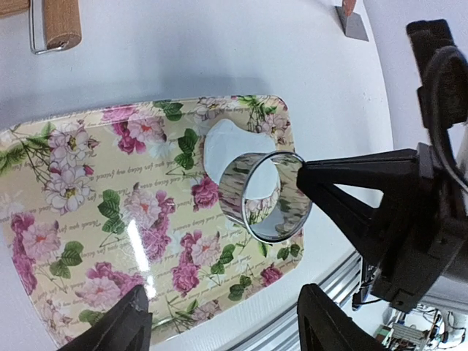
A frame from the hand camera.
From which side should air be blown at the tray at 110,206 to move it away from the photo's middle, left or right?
Right
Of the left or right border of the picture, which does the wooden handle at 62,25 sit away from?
Right
